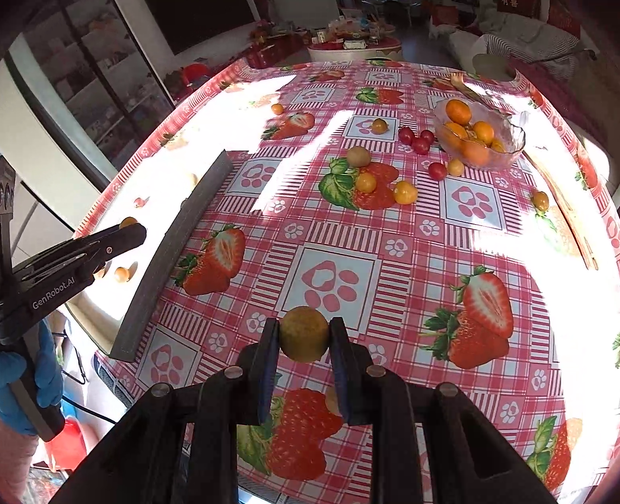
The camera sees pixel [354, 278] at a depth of 0.198 m.
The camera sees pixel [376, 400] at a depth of 0.066 m.
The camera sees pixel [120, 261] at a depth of 0.270 m.
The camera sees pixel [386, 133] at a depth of 0.294 m.
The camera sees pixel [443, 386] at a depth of 0.066 m.
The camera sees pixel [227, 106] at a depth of 0.470 m.
